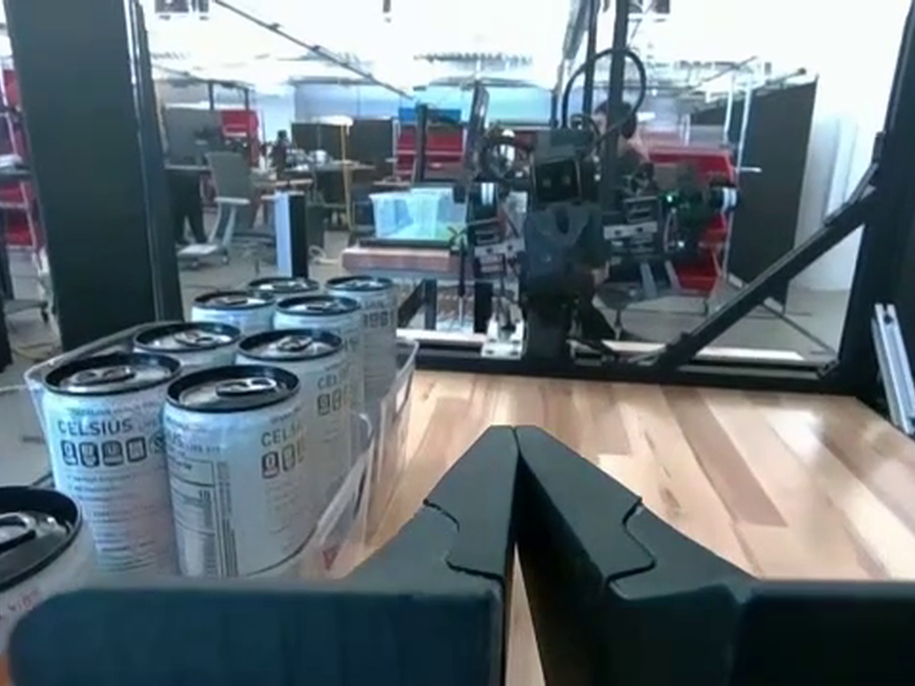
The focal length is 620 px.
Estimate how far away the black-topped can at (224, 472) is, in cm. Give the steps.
Actual size ≈ 5.5 cm
Endpoints: (169, 478), (310, 464)
Size in pixels = √((310 − 169)² + (478 − 464)²) = 142 px
Distance = focal length × actual size / size in pixels = 620 × 5.5 / 142 = 24.0 cm
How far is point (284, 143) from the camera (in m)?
4.136
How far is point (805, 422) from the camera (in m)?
0.637
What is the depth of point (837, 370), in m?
0.719
